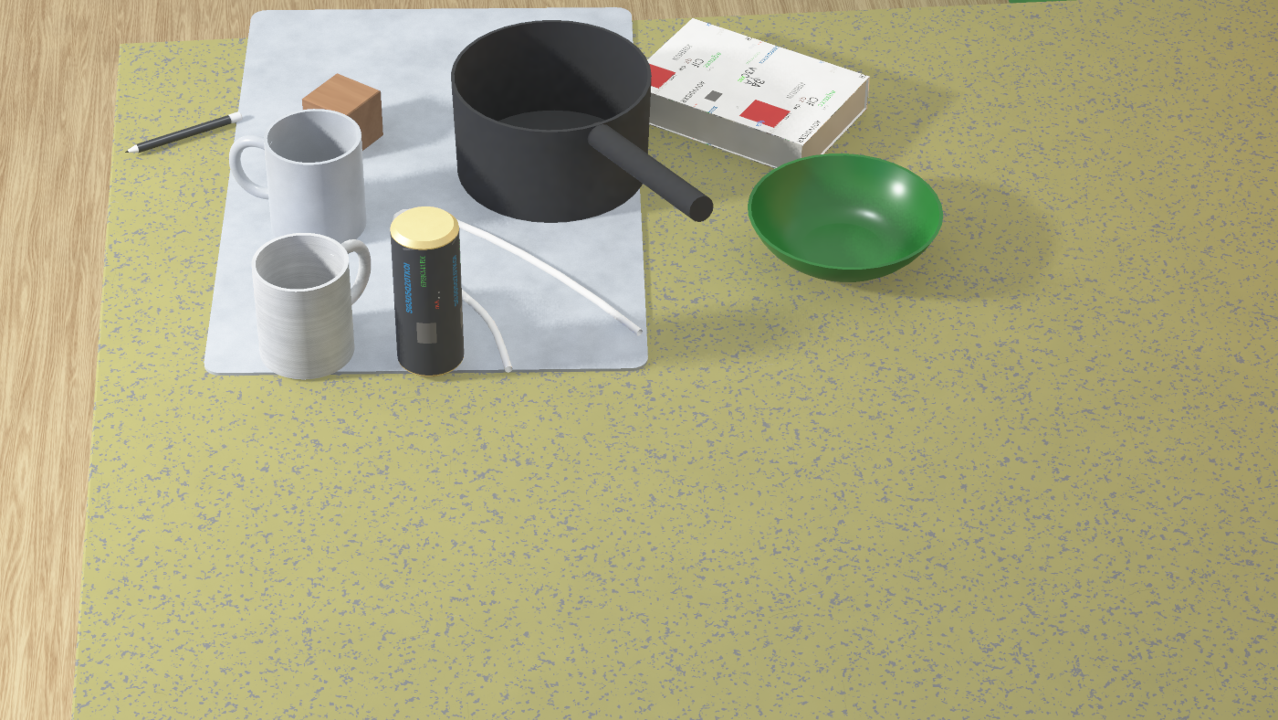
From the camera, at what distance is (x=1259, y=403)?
231.3 cm

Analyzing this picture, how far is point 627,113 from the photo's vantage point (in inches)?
96.34

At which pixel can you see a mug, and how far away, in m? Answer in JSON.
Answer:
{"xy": [309, 174], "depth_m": 2.400}

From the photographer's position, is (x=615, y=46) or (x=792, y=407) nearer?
(x=792, y=407)

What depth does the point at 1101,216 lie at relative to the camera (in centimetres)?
250.4

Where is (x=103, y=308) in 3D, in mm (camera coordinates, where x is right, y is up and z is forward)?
(-436, 42, 2394)

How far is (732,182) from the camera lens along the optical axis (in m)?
2.537

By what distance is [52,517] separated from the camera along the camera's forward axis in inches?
127.53

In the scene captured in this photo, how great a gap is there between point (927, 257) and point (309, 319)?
0.530m

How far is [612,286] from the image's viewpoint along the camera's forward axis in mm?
2418

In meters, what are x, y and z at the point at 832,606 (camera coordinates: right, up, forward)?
(0.141, -0.178, 2.132)

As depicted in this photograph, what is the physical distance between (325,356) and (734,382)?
323 mm

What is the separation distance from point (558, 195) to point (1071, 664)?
639 mm

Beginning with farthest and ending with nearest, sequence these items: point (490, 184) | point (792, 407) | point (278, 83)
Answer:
1. point (278, 83)
2. point (490, 184)
3. point (792, 407)

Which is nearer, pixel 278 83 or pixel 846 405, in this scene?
pixel 846 405

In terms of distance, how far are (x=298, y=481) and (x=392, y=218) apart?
329mm

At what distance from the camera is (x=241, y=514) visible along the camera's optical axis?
2.203m

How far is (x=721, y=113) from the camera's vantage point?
100.44 inches
